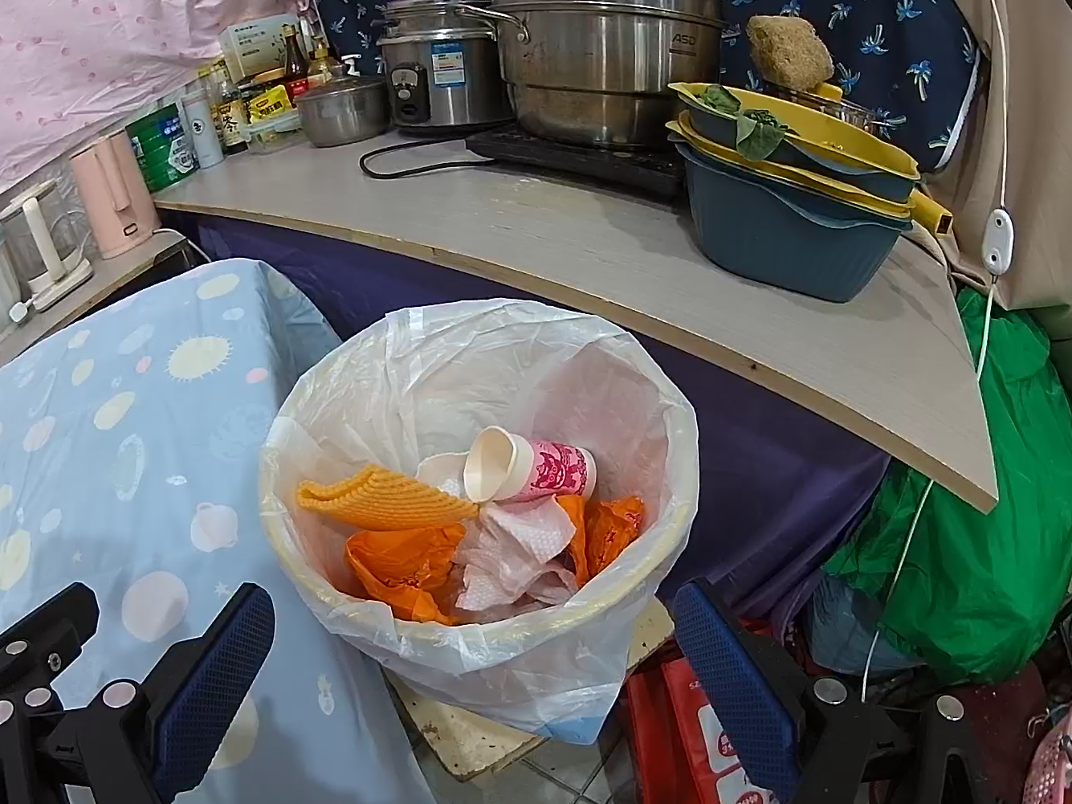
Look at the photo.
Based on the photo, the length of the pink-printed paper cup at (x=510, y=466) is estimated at 10 cm.
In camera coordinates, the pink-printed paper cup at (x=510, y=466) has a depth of 33 cm.
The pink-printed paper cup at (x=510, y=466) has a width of 4 cm.
